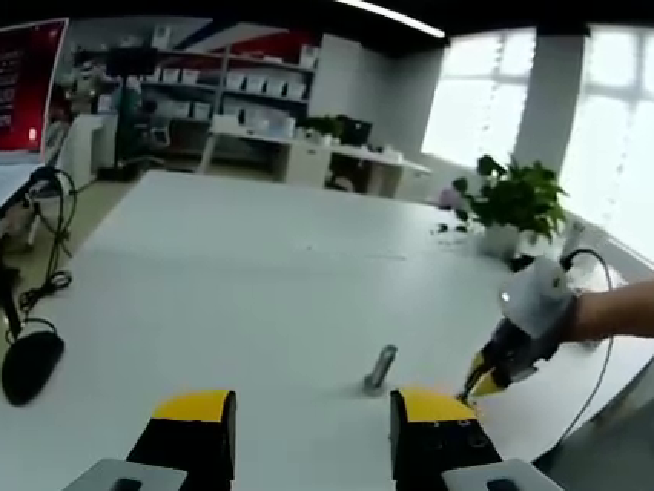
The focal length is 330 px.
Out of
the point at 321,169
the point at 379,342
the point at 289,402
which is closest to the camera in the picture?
the point at 289,402

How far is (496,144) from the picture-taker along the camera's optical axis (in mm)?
3062

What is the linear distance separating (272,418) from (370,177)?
3834 millimetres

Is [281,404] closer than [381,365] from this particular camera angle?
Yes

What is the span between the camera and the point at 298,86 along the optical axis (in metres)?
5.123

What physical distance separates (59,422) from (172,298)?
10.64 inches

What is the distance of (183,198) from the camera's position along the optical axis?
0.882 metres

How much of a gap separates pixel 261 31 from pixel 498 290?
18.860 ft

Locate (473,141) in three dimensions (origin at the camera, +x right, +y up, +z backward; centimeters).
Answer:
(173.7, 121.2, -342.8)

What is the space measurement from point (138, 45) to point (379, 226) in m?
5.765

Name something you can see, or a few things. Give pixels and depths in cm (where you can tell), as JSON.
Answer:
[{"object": "table", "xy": [241, 287], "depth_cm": 53.3}, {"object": "black mouse", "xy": [31, 369]}, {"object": "potted plant", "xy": [510, 209], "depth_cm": 95.1}, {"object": "stud", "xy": [381, 369], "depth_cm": 36.6}]

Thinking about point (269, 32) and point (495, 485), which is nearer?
point (495, 485)

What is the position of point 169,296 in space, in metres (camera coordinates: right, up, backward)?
(-0.241, -0.079, -0.456)

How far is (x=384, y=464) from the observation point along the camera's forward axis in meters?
0.278

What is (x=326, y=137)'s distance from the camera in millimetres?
3474

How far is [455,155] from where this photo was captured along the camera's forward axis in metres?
3.764

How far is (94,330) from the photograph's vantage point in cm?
33.9

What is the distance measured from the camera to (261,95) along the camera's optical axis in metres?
5.011
